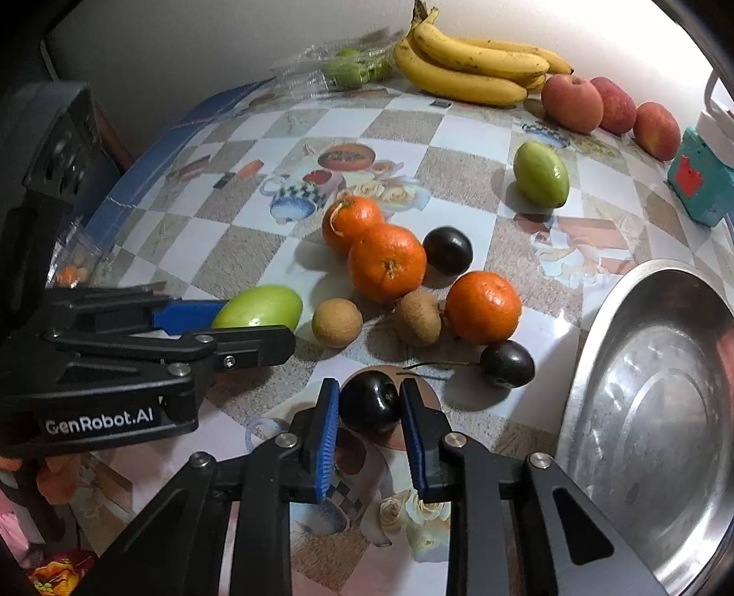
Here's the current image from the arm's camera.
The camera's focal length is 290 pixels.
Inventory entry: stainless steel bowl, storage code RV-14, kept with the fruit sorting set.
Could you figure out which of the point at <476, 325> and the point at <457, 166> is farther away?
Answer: point at <457, 166>
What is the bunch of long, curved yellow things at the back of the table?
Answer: It is a bunch of bananas.
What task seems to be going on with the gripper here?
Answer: Picking up a dark round fruit
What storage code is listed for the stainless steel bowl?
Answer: RV-14
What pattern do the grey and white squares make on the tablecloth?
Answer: Checkered
